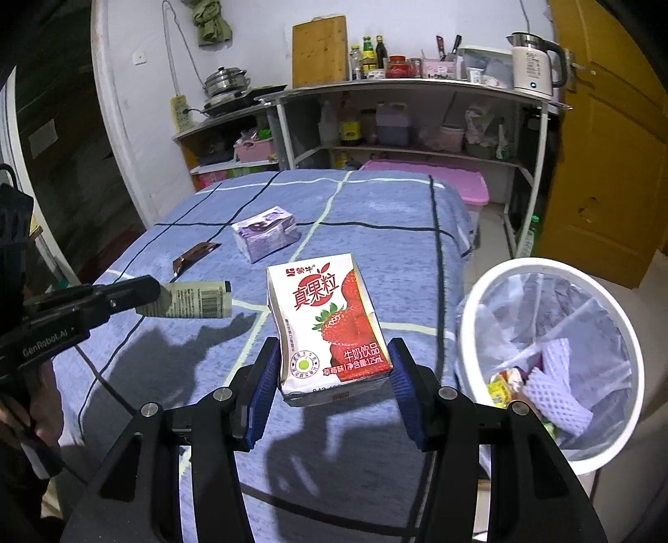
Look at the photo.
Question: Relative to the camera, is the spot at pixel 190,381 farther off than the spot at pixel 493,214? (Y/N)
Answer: N

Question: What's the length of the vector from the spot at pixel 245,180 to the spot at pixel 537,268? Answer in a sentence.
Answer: Measured in 3D, the distance from the spot at pixel 245,180 to the spot at pixel 537,268 is 604 mm.

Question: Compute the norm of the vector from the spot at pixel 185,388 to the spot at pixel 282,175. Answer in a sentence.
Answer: Measured in 3D, the distance from the spot at pixel 185,388 to the spot at pixel 282,175 is 480 mm.

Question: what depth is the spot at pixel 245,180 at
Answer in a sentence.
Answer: The depth of the spot at pixel 245,180 is 562 mm.

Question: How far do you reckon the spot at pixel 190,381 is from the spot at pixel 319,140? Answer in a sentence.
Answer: The straight-line distance between the spot at pixel 190,381 and the spot at pixel 319,140 is 1303 mm.

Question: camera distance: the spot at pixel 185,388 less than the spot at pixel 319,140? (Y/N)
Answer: Y

